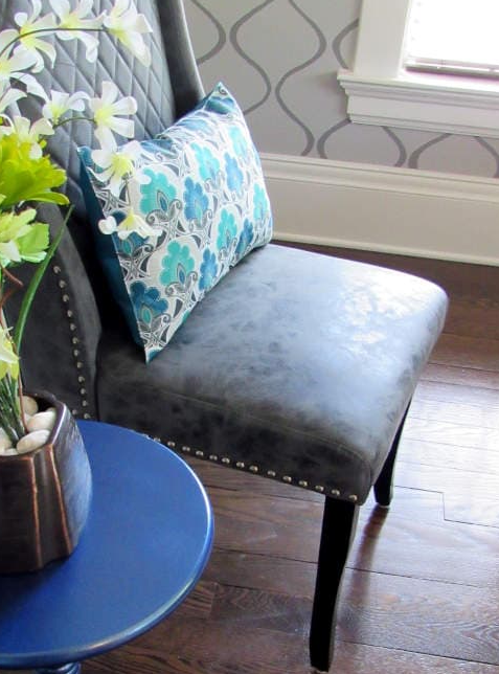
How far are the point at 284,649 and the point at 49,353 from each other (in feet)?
2.01

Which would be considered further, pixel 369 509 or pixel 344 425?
pixel 369 509

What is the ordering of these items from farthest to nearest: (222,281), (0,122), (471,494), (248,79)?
(248,79) → (471,494) → (222,281) → (0,122)

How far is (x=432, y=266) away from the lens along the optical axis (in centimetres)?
248

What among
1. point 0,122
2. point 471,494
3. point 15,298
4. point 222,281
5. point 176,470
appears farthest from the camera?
point 471,494

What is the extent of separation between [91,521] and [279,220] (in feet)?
5.81

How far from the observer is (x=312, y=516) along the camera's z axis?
1.60 metres

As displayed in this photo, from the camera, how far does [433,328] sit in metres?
1.40

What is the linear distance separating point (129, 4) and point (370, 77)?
1649 millimetres

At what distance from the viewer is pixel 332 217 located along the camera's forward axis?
99.1 inches

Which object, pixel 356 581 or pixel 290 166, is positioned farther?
pixel 290 166

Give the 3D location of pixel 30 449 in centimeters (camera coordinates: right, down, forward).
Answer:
(-21, 11, 77)

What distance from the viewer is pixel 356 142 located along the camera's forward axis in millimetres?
2408

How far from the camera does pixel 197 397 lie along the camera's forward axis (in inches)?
45.6

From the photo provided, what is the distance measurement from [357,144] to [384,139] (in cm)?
8

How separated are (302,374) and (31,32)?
2.08 feet

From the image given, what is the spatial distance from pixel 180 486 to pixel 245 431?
211 millimetres

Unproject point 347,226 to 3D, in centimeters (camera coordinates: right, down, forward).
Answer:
(29, -33, 252)

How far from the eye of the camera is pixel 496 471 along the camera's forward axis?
5.75ft

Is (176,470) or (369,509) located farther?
(369,509)

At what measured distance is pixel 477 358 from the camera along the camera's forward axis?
2098 mm

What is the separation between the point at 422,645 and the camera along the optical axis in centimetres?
136

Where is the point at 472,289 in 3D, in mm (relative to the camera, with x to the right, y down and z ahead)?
(624, -131, 2385)
